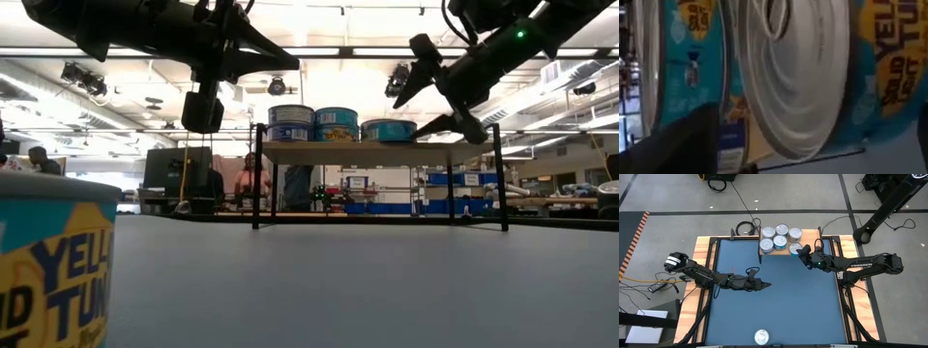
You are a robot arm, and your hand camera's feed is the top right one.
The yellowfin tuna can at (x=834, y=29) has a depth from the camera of 104 mm.
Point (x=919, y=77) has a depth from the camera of 110 mm.
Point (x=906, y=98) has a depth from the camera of 112 mm.
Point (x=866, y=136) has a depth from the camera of 118 mm.
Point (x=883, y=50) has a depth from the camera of 102 mm.
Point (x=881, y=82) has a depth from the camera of 105 mm.
